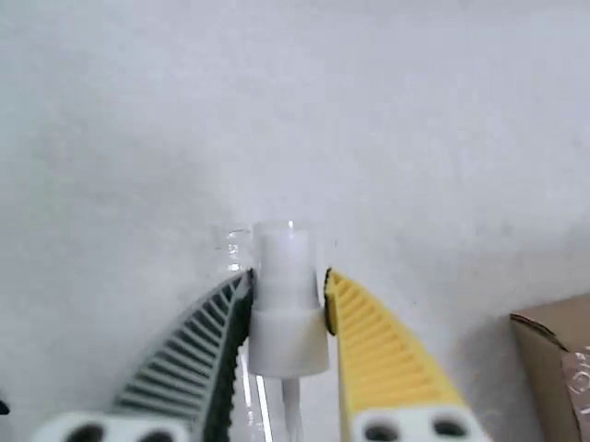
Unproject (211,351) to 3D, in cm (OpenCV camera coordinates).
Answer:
(-1.9, 3.0, 9.6)

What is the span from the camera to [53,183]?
0.24m

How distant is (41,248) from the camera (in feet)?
0.77

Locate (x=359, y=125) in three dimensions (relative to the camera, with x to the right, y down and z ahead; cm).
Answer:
(3.4, -5.2, 22.4)

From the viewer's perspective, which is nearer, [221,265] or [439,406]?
[439,406]

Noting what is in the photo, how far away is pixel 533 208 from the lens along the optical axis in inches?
8.45

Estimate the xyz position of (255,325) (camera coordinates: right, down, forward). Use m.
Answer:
(-0.012, 0.030, 0.121)

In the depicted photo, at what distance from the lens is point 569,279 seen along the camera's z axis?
0.21 metres

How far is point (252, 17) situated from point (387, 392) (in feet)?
0.69

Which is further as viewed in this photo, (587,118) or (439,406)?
(587,118)

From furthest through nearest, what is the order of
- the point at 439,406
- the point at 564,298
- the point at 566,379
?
the point at 564,298, the point at 566,379, the point at 439,406

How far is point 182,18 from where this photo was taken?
0.768 feet

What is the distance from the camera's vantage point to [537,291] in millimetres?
213

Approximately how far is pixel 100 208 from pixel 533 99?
23.9 centimetres

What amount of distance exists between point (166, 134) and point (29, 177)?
8.2 cm

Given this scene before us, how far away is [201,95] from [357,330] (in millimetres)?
173

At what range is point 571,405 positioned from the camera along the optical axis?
0.17 m

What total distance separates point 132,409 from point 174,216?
0.16 m

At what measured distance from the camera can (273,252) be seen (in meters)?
0.12

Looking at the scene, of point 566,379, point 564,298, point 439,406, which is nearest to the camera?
point 439,406

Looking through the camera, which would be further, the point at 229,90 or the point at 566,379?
the point at 229,90

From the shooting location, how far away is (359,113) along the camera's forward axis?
0.22 metres

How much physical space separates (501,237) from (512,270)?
1.8 centimetres
